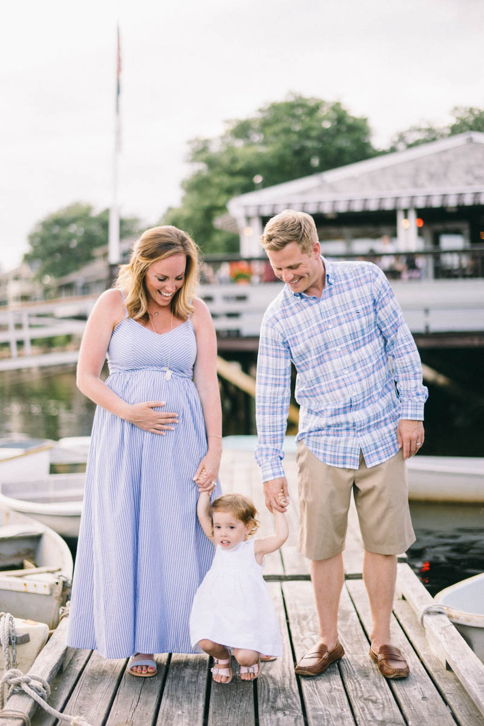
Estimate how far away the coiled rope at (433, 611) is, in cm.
314.5
